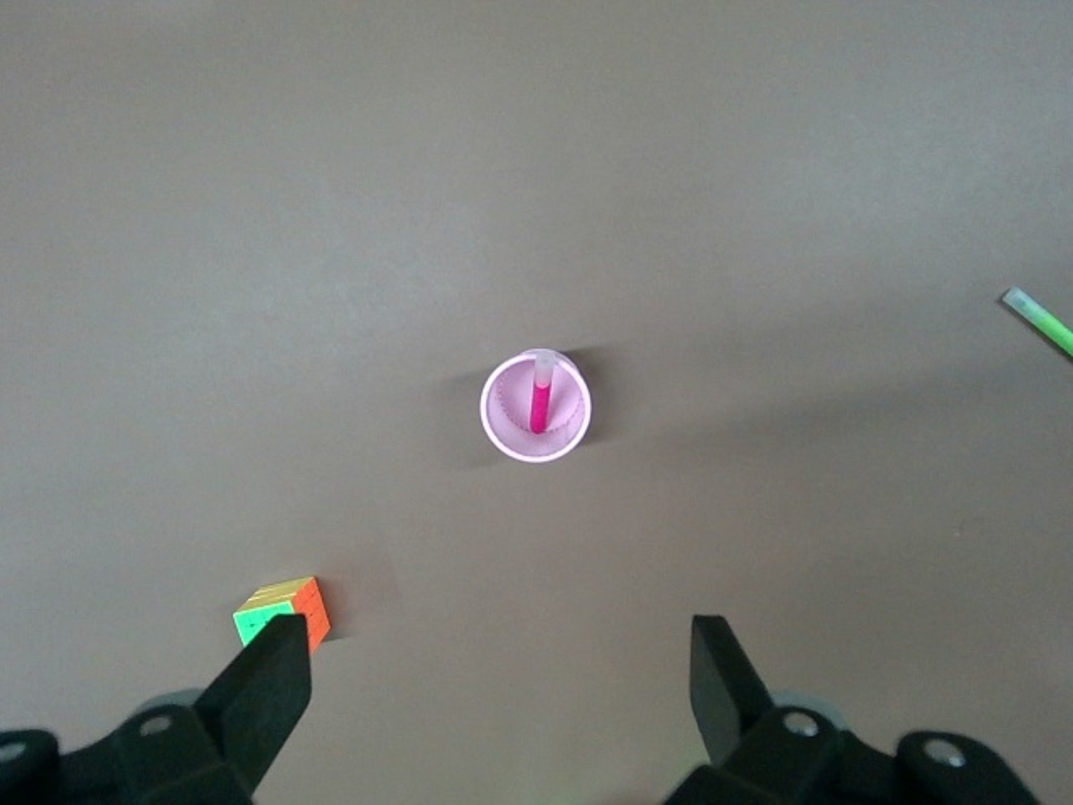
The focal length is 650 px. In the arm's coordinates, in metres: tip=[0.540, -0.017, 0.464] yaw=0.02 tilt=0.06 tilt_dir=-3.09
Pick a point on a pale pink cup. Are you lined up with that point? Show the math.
Pale pink cup: pixel (537, 406)
Going straight down, the gripper lands at: (560, 437)
Error right in the image ≈ -0.020 m
Error up in the image ≈ 0.026 m
Image right, in the arm's axes = (cos(yaw), sin(yaw)) = (cos(0.02), sin(0.02)) = (1.000, 0.020)
Image up, in the arm's axes = (-sin(yaw), cos(yaw)) = (-0.020, 1.000)
Move = error right · image right + error up · image up = -0.020 · (1.000, 0.020) + 0.026 · (-0.020, 1.000) = (-0.021, 0.026) m
Goal = tip + move = (0.540, -0.017) + (-0.021, 0.026) = (0.519, 0.009) m
Distance to move = √((-0.021)² + 0.026²) = 0.033 m
Lined up (within 0.02 m)? 0.033 ≥ 0.02, so no
